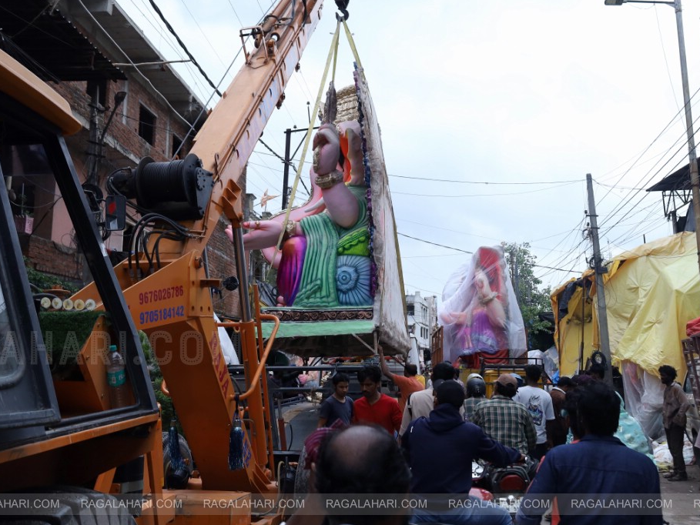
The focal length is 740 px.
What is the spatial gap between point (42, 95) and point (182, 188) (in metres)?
2.22

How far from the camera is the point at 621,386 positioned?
18.1 m

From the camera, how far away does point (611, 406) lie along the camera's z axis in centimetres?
311

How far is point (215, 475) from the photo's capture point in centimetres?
541

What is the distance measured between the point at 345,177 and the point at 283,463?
14.3 ft

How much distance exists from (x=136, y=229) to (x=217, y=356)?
40.4 inches

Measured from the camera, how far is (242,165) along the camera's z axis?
605 centimetres

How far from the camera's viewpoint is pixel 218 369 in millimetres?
5009

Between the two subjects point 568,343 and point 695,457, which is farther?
point 568,343

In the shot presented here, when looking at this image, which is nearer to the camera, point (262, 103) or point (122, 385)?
point (122, 385)

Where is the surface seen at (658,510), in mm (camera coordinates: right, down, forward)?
(1243, 1002, 3082)

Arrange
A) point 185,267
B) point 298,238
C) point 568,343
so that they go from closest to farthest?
point 185,267 → point 298,238 → point 568,343

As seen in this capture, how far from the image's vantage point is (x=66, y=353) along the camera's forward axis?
306cm

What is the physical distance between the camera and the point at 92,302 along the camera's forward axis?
327cm

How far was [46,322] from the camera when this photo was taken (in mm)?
3110

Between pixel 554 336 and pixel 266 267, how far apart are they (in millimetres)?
9758

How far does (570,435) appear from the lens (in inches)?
320

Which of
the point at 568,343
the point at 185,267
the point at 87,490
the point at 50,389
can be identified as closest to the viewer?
the point at 50,389

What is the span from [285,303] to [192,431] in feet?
13.6

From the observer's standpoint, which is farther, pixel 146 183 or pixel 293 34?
pixel 293 34

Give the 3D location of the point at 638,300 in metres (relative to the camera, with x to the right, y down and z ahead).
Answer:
(6.42, 0.84, 16.80)

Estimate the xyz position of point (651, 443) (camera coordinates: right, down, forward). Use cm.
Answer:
(511, 305, 1287)

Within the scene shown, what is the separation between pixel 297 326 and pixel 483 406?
2.90m
